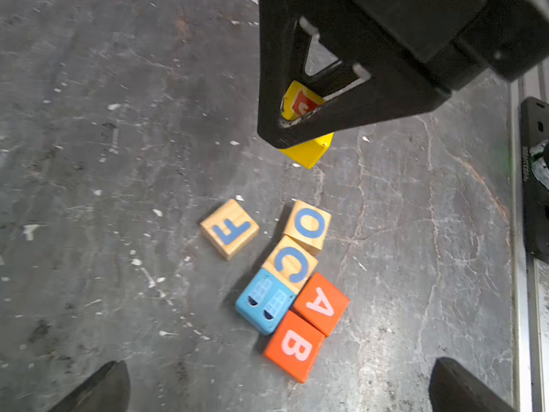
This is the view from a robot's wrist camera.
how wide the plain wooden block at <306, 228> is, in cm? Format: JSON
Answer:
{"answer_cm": 3}
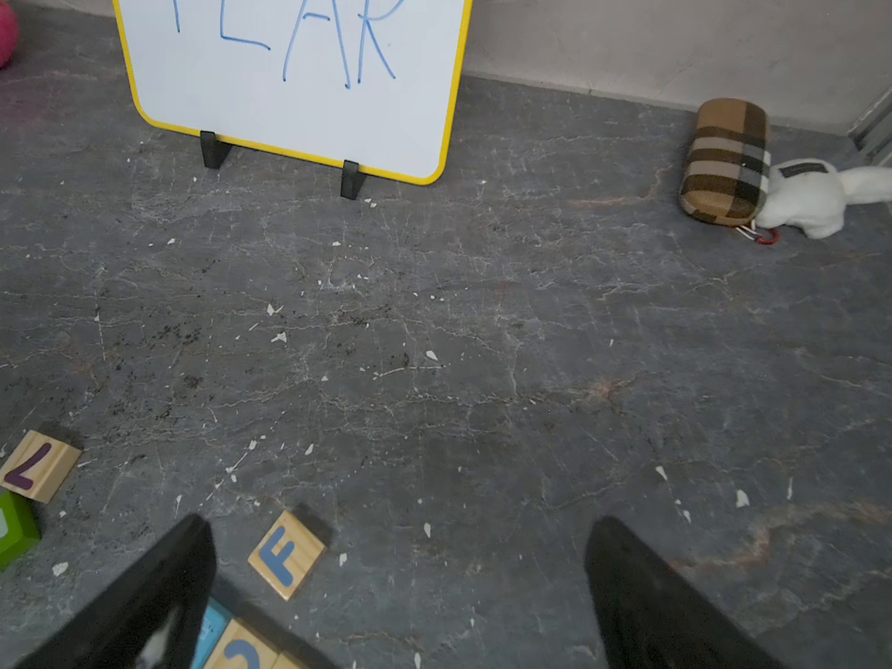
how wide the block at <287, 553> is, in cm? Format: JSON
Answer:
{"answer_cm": 3}
